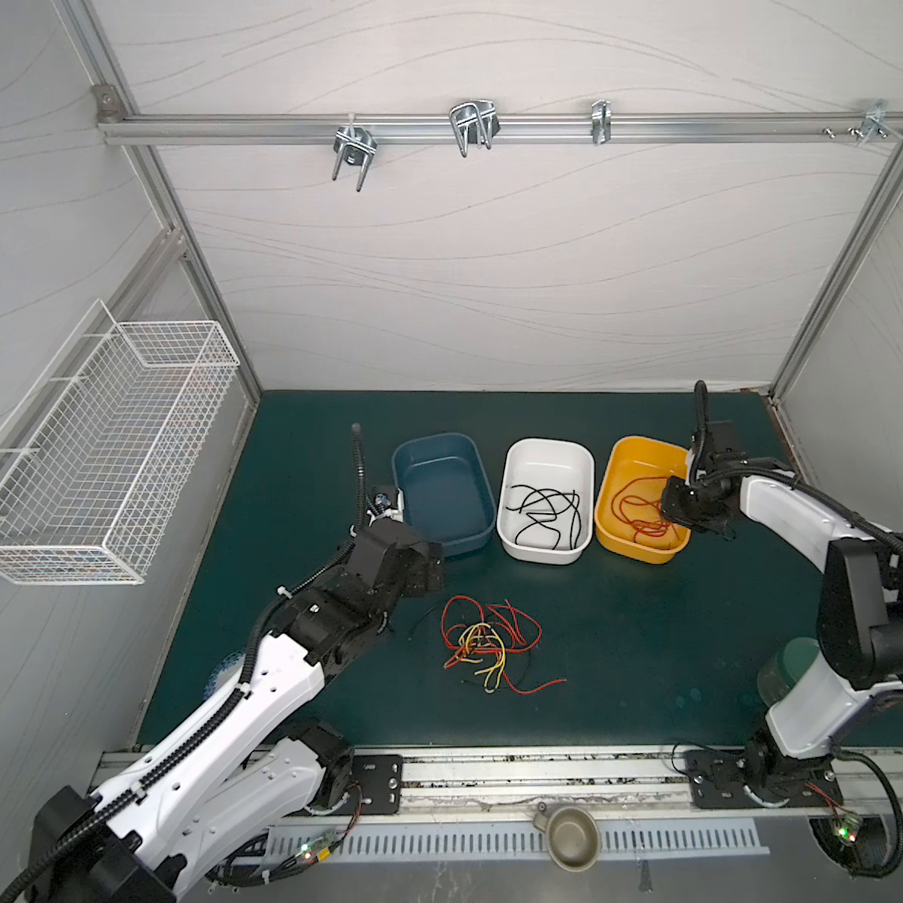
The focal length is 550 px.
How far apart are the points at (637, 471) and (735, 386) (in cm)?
37.3
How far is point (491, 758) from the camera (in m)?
0.782
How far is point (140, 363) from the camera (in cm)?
81.5
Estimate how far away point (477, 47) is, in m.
0.761
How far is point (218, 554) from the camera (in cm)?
98.9
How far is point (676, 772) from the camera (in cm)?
75.5
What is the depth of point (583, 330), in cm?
115.7
